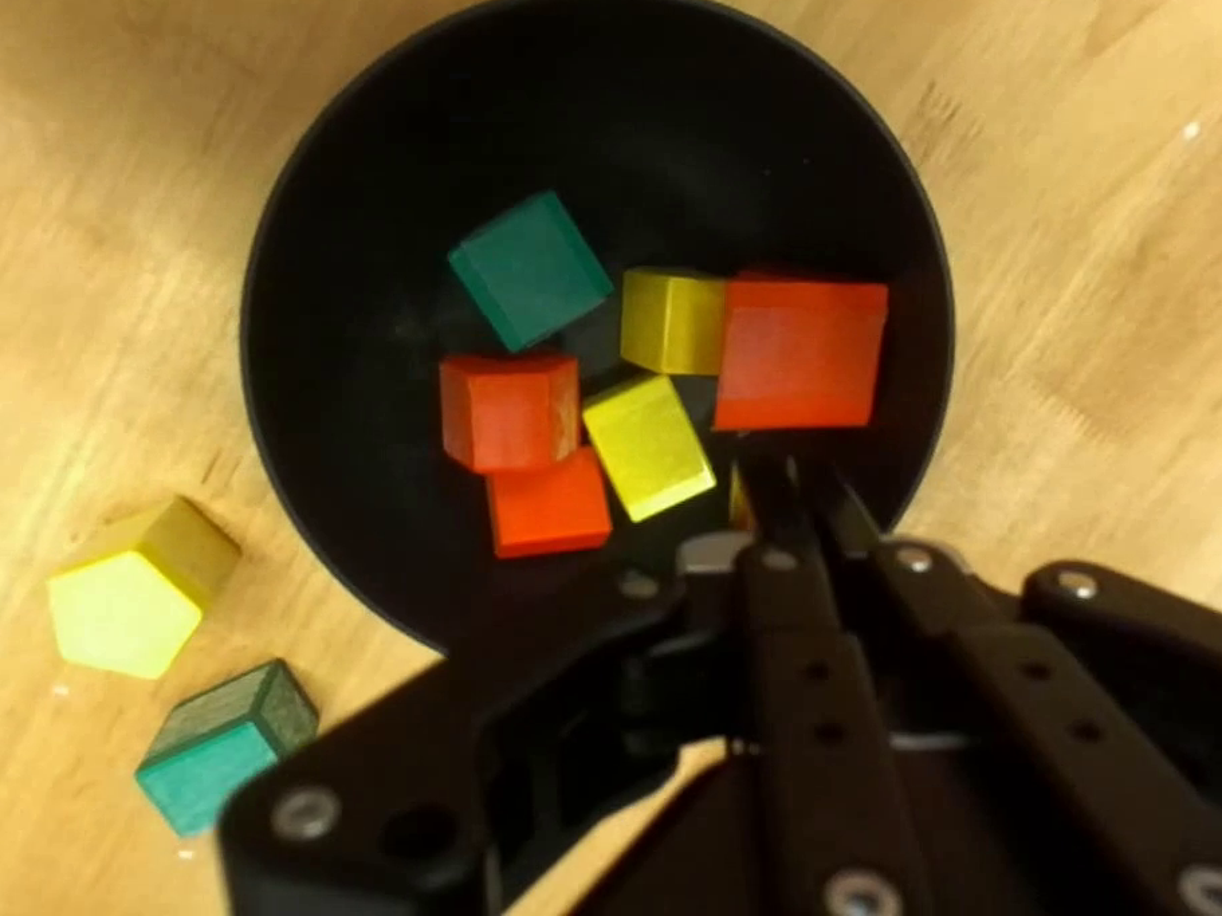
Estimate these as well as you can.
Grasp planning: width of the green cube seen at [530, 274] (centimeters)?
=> about 3.4 cm
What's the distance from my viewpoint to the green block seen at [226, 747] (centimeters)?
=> about 28.8 cm
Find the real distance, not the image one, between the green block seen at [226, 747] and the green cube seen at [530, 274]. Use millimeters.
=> about 164 mm
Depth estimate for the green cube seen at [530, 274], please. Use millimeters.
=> about 261 mm
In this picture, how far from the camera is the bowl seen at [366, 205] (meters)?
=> about 0.251 m
